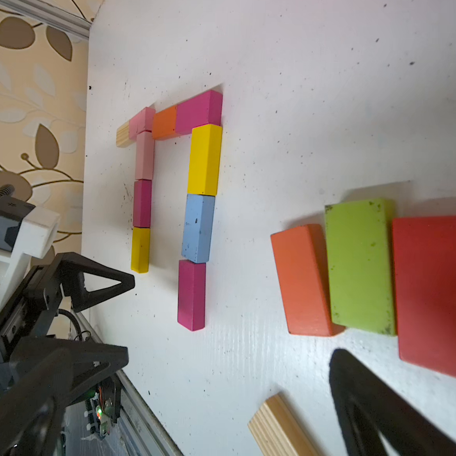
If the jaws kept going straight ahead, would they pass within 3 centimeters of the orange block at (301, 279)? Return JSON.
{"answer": false}
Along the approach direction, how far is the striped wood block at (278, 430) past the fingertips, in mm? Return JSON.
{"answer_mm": 32}
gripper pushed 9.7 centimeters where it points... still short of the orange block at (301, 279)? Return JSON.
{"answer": false}
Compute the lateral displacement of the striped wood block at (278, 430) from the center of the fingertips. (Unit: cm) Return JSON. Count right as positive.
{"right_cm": 5.2}
